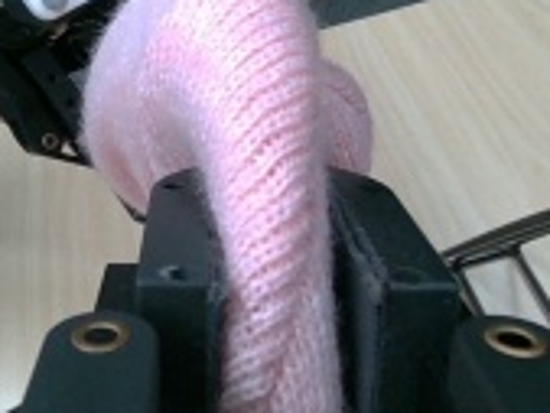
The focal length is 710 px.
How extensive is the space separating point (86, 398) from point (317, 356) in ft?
0.095

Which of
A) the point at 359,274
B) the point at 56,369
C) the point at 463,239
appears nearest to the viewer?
the point at 56,369

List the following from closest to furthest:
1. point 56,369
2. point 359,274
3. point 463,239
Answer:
point 56,369, point 359,274, point 463,239

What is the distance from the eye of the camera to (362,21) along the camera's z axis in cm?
48.8

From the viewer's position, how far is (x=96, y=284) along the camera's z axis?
14.93 inches

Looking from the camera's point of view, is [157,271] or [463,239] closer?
[157,271]

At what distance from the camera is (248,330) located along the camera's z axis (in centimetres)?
7.9

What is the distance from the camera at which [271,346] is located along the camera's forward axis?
0.079m

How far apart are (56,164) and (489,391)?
40.8 cm

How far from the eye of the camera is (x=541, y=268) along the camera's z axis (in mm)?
363

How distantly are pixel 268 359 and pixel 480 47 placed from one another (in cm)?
42.0

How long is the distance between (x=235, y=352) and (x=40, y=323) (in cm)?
31.6

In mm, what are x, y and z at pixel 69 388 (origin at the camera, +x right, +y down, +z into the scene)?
(-18, 16, 62)

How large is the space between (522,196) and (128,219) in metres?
0.214

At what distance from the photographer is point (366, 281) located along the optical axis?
0.270 feet

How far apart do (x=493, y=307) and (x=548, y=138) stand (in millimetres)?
115

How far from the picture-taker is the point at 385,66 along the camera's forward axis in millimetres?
458

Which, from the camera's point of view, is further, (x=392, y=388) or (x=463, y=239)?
(x=463, y=239)

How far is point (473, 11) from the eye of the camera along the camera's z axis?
0.483 meters

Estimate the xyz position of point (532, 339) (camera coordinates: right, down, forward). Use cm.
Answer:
(2.5, 1.3, 7.4)

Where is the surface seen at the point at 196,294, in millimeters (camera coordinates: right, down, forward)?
(-9, 9, 76)

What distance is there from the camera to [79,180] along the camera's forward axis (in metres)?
0.424
